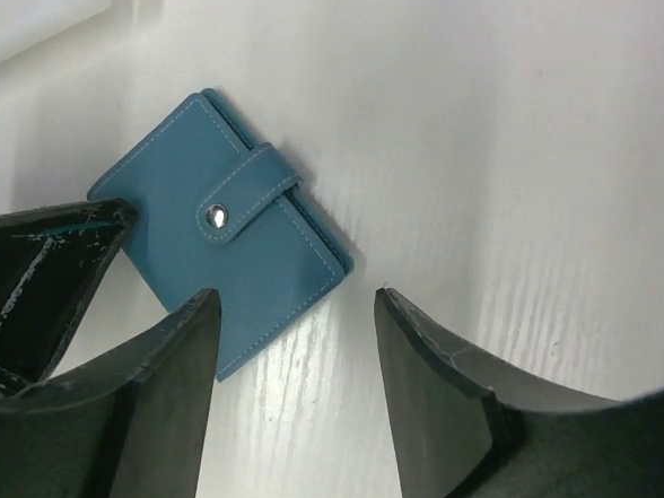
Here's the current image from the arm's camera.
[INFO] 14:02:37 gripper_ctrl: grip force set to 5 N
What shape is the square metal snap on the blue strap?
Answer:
Round
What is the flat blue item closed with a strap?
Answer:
Wallet
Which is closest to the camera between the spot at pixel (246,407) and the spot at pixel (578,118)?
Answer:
The spot at pixel (578,118), by the look of it.
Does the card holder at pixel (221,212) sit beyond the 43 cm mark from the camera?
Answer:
no
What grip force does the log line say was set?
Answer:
The grip force was set to 5 N.
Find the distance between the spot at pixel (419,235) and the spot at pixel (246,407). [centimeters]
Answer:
Roughly 11 cm in a straight line.
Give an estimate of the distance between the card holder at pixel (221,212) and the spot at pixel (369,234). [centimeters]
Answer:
Estimated: 6 cm.
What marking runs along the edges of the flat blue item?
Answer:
Light dashed stitching
